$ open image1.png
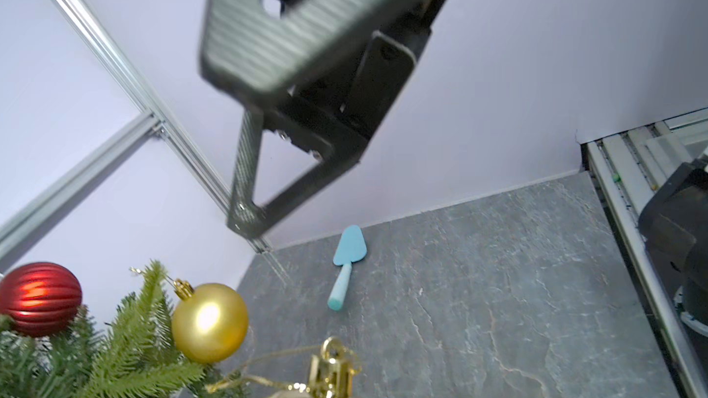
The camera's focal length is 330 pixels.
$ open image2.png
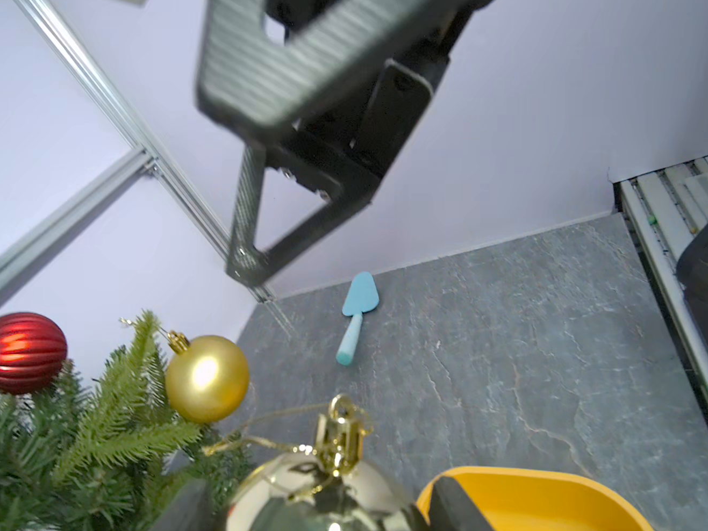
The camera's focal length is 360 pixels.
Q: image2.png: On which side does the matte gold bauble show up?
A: Left
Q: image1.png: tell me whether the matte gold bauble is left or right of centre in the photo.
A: Left
